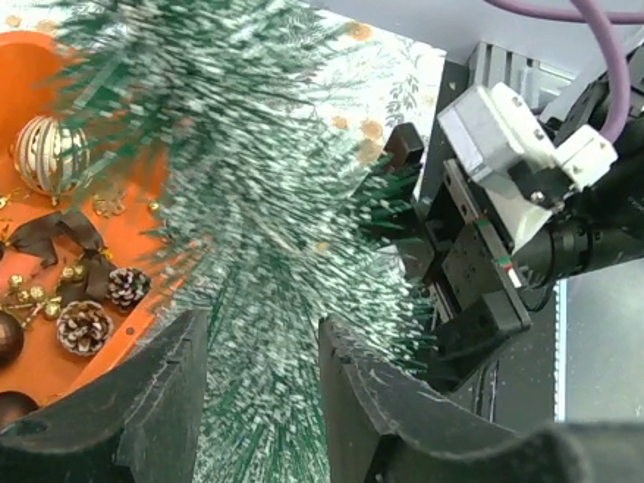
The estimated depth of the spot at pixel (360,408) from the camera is nine centimetres.
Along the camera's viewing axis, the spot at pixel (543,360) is fifty-seven centimetres out.
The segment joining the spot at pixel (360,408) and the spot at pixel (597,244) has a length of twenty-eight centimetres.
